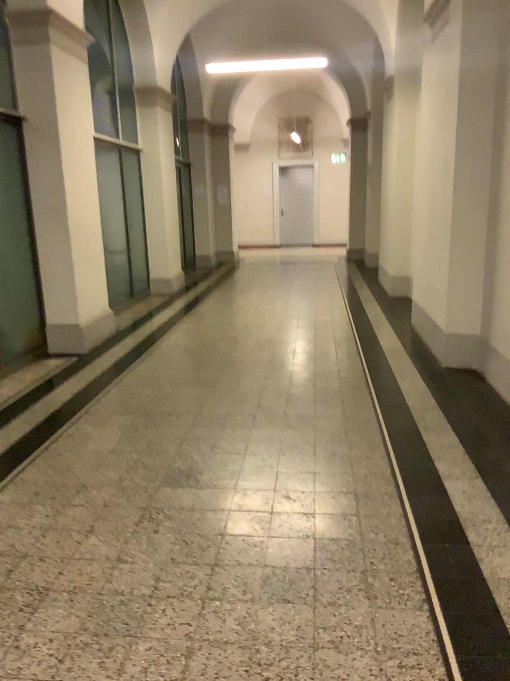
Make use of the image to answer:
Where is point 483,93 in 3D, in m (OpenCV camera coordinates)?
(1.73, -1.80, 4.23)

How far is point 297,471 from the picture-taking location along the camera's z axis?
3008 millimetres

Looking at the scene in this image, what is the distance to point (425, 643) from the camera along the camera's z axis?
1828mm

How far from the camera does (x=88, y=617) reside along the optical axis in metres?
1.99

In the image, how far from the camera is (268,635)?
188 centimetres

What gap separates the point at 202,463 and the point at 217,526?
0.64 meters

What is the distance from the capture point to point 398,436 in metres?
3.39

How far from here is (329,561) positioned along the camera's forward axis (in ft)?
7.39

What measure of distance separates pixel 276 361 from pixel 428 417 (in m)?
1.62

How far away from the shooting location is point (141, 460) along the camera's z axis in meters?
3.18

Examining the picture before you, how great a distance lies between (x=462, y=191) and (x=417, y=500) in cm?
280

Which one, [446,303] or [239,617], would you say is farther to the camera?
[446,303]

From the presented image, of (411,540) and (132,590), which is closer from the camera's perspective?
(132,590)

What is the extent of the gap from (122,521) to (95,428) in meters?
1.17

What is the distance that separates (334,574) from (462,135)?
3.54m

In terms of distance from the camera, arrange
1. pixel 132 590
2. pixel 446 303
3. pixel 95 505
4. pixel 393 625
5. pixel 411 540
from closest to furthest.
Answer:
pixel 393 625 < pixel 132 590 < pixel 411 540 < pixel 95 505 < pixel 446 303

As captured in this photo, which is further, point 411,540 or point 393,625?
point 411,540

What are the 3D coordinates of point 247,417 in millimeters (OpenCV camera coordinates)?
(-46, 564, 3750)

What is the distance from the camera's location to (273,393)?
13.7ft

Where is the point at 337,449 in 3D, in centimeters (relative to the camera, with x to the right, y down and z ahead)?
(48, 67, 324)

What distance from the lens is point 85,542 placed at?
2.43m

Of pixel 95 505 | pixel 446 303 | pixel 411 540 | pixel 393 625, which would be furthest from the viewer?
pixel 446 303

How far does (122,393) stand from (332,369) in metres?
1.71
